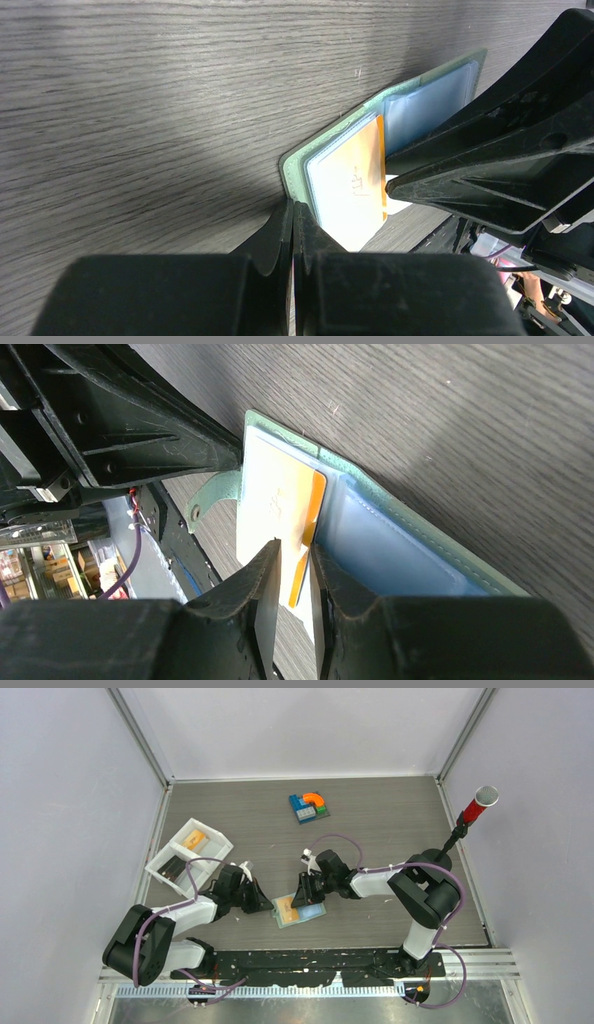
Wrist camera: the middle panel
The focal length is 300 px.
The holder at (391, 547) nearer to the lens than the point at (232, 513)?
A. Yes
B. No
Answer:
A. Yes
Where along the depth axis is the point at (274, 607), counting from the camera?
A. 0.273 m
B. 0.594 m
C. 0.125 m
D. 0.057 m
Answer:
C. 0.125 m
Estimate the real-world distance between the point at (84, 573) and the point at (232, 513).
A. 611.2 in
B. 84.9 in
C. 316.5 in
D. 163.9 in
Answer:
D. 163.9 in
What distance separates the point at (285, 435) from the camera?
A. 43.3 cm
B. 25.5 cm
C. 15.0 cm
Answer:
C. 15.0 cm
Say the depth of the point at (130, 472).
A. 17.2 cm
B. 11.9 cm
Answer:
A. 17.2 cm
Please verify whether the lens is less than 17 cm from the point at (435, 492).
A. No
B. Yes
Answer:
B. Yes
